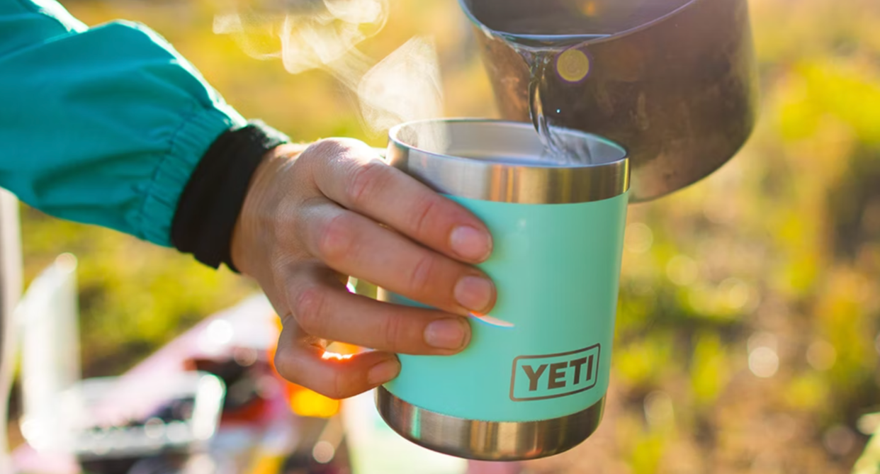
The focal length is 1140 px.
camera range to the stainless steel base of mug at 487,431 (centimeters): 41
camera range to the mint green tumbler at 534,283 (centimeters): 40
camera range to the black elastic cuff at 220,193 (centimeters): 52
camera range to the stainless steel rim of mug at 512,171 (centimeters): 38
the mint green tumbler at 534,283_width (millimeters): 84
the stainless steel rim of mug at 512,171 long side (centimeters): 8
